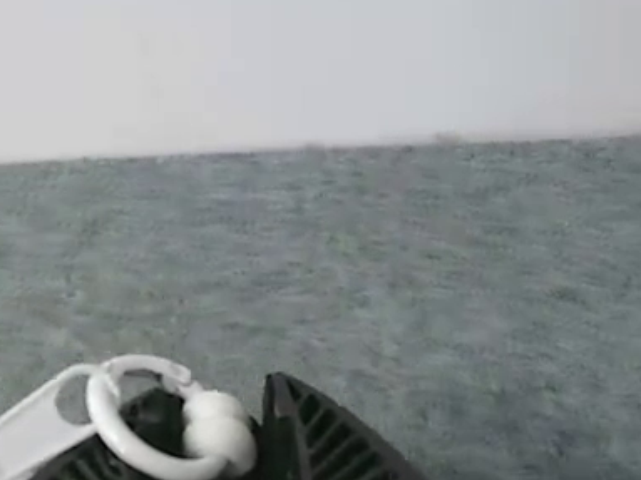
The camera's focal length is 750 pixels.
Along the camera's viewing axis, the spot at pixel (571,40) is 39 cm out.
In the real scene, the spot at pixel (538,39) and the spot at pixel (551,469) are separated by 22 cm, point to point.
Seen from the camera, the spot at pixel (477,29) lies at a depth of 39 cm.
The spot at pixel (538,39) sits 39 cm from the camera.
Relative to the camera, the spot at pixel (551,469) sits at a depth of 29 cm.
Looking through the camera, the spot at pixel (517,206) is about 37 cm away.
The spot at pixel (10,333) lies at roughly 38 cm from the camera.
